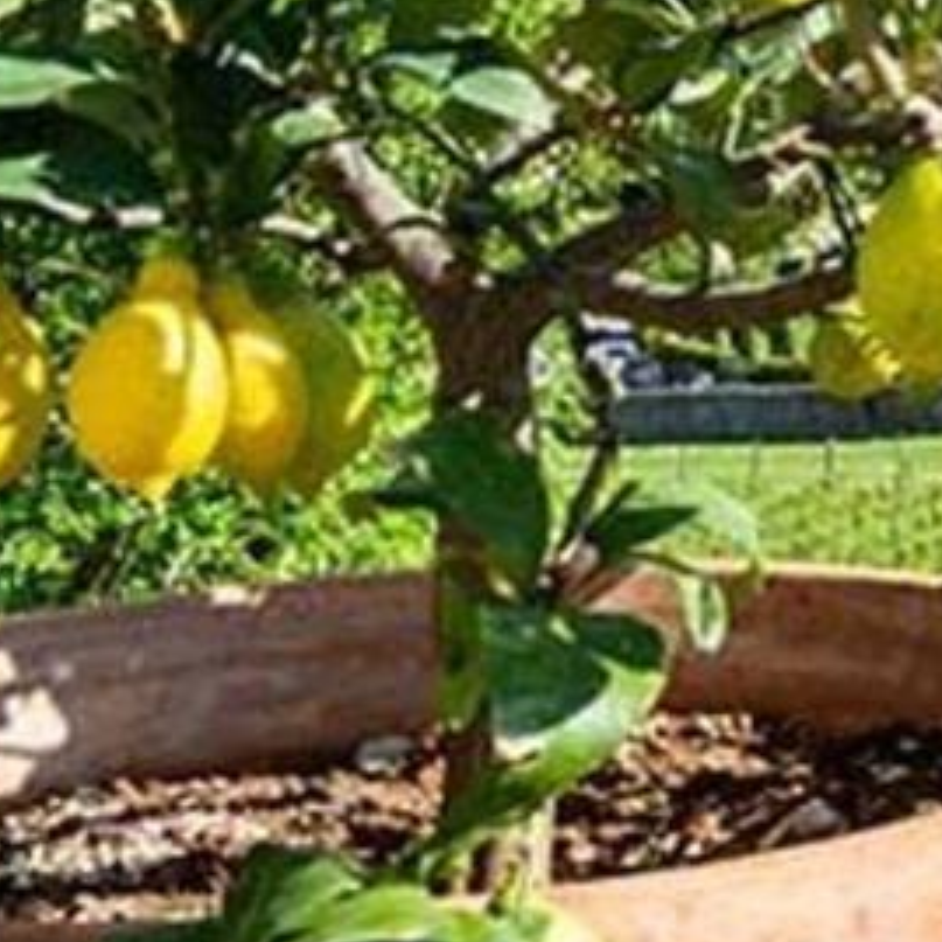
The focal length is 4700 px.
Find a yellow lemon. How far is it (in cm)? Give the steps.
Position in the image: (152, 383)
Opposite edges: (138, 488), (169, 260)
Span in the image = √((169 - 138)² + (488 - 260)²) = 230 px
Real span ≈ 9.1 cm
Depth = focal length × real span / span in the image = 4700 × 9.1 / 230 = 186.0 cm
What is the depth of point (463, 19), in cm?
221.5
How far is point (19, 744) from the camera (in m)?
2.757
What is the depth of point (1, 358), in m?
1.907
